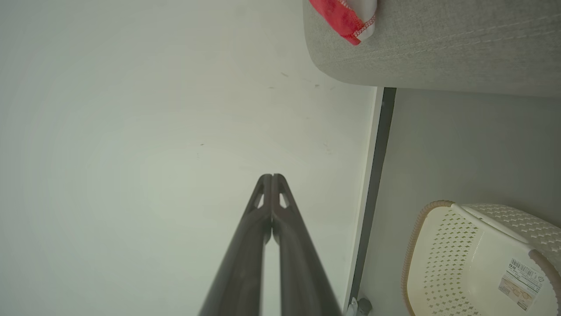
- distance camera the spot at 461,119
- 18.6 inches
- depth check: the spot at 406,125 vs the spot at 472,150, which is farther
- The spot at 406,125
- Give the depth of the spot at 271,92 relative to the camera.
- 24.0 inches
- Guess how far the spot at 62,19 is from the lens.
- 18.4 inches
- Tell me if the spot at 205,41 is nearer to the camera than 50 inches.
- Yes
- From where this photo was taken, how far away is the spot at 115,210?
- 26.5 inches
